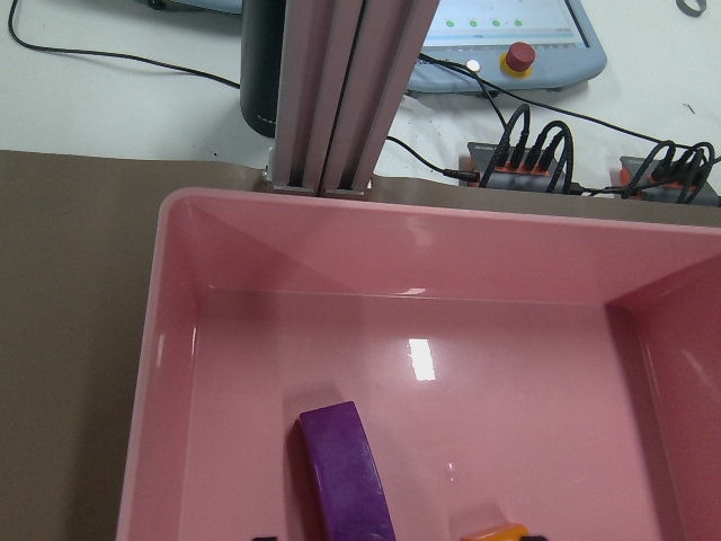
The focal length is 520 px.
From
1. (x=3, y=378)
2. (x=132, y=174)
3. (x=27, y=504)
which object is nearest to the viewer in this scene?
(x=27, y=504)

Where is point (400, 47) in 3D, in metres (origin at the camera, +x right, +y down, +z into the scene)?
(0.018, -0.102, 0.237)

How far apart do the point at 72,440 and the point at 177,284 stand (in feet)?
0.358

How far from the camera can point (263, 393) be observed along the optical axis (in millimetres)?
304

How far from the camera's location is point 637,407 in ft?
1.145

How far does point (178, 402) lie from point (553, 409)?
0.229 meters

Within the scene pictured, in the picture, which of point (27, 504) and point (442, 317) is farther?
point (442, 317)

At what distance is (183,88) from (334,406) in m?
0.371

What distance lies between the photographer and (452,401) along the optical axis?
32.5cm

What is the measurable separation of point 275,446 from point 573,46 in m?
0.549

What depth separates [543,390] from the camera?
34.0 centimetres

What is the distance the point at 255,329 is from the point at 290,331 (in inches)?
0.83

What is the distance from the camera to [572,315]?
0.367 metres

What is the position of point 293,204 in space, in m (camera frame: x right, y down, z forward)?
(-0.032, -0.032, 0.246)

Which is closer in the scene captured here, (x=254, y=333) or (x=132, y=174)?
(x=254, y=333)

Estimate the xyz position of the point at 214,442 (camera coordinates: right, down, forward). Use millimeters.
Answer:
(-81, 93, 289)

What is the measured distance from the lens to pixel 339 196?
1.125 feet

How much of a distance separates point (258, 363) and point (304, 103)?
0.493 feet

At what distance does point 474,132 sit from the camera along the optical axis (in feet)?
1.835

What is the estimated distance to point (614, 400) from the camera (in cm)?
34.8

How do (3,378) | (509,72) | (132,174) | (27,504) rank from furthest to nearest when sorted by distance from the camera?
(509,72)
(132,174)
(3,378)
(27,504)

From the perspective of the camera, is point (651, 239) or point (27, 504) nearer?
point (27, 504)

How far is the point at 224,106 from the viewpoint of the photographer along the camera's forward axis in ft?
1.672
